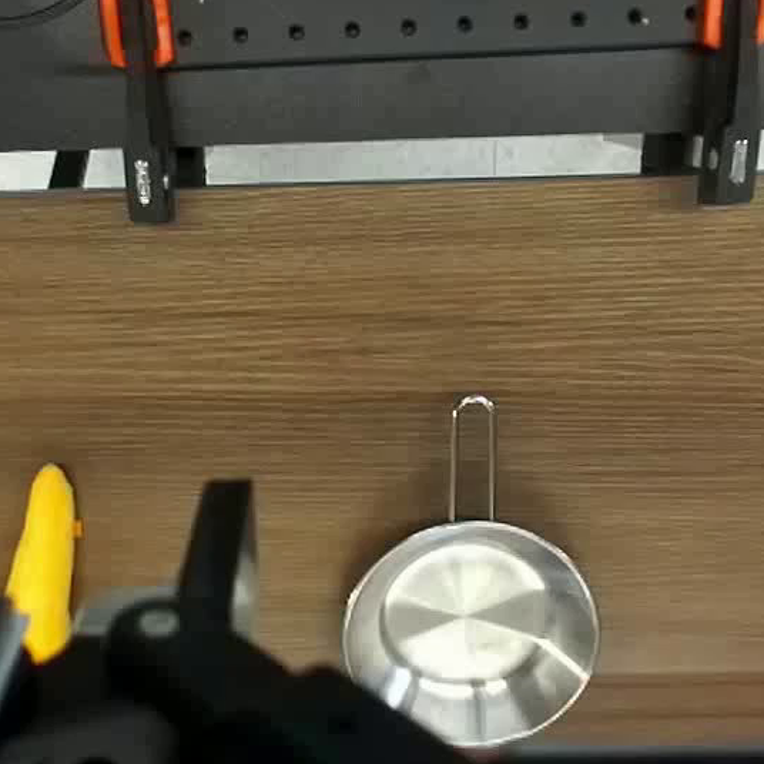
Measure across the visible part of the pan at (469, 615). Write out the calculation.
True size ≈ 11.9 cm
Edge pixels: (406, 536), (600, 640)
Size in the image = √((600 − 406)² + (640 − 536)²) = 220 px
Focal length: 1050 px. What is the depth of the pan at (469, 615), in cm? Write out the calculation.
Distance = focal length × true size ÷ size in the image = 1050 × 11.9 ÷ 220 = 56.8 cm
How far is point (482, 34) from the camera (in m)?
0.455
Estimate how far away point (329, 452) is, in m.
0.547
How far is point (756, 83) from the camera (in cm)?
43.1
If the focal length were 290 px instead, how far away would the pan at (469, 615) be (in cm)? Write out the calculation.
Distance = focal length × true size ÷ size in the image = 290 × 11.9 ÷ 220 = 15.7 cm
